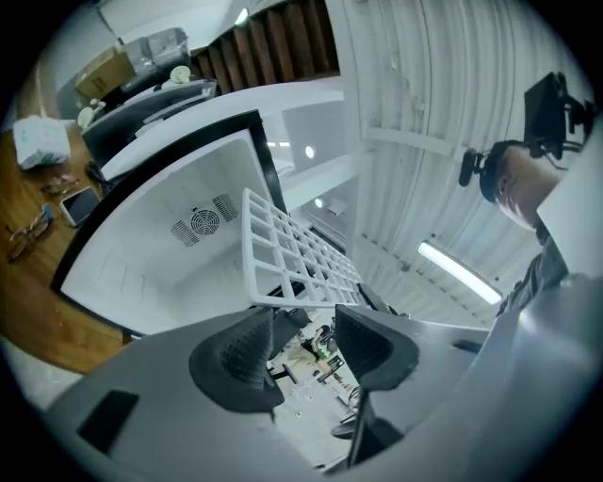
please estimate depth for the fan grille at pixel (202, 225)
Around 1.2 feet
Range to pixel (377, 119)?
Around 4.2 feet
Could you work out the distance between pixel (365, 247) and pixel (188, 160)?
Around 9.4 feet
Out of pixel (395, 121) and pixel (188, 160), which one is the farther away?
Pixel (395, 121)
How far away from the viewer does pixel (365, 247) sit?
Around 8.7 feet
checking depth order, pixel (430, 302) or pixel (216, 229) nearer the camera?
Pixel (216, 229)
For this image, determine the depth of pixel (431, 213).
Around 4.6 feet
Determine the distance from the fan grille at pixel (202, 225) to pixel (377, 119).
Around 6.7 feet
